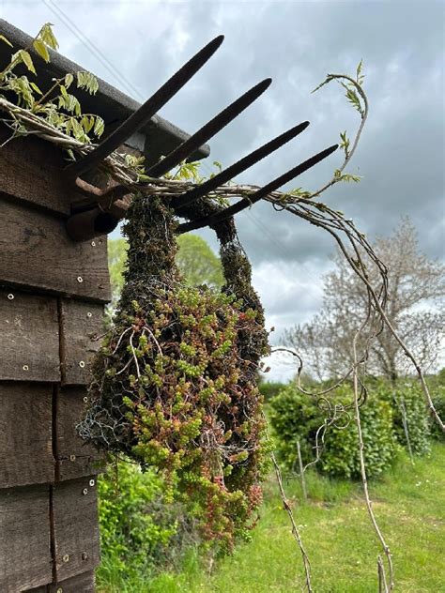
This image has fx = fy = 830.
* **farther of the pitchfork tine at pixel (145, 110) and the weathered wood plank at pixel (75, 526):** the weathered wood plank
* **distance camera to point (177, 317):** 113.7 cm
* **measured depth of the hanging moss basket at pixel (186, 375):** 110.4 cm
